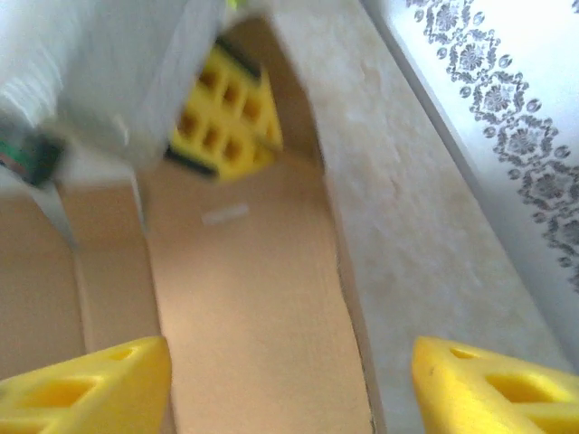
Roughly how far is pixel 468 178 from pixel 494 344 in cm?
20.6

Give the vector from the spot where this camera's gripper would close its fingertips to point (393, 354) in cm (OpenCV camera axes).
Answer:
(10.0, 9.4, 24.8)

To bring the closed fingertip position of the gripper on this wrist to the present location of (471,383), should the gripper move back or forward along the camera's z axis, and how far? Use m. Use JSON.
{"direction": "back", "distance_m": 0.026}

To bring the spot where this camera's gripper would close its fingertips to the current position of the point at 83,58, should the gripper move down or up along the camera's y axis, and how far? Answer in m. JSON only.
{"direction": "up", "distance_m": 0.061}

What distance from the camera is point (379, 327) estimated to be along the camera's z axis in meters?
0.344

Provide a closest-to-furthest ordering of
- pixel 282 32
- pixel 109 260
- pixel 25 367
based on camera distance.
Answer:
pixel 25 367
pixel 109 260
pixel 282 32

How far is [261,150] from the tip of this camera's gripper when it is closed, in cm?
9.8

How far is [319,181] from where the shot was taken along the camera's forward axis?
0.642 ft

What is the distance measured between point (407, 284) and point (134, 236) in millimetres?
268

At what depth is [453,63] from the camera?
17.61 inches

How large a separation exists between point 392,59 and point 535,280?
34.4 cm

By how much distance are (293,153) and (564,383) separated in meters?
0.154

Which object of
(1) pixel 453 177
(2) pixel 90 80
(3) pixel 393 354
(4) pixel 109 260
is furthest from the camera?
(1) pixel 453 177

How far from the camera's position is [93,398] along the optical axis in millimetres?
63

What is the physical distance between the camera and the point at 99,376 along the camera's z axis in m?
0.070

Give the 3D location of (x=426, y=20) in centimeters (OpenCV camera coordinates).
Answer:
(17.7, -25.9, 45.5)

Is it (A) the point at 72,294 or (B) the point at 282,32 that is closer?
(A) the point at 72,294

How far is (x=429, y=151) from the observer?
0.450 m

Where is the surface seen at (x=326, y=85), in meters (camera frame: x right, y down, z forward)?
(0.043, -0.159, 0.417)

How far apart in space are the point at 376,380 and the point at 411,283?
106 millimetres

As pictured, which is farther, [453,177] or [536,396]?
[453,177]

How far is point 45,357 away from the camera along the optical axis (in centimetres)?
23.8

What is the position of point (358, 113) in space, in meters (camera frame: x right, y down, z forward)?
(0.082, -0.128, 0.423)

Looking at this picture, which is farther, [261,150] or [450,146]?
[450,146]

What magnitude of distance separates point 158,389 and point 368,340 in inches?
11.02

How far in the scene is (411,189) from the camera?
41.7cm

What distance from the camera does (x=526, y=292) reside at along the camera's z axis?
438mm
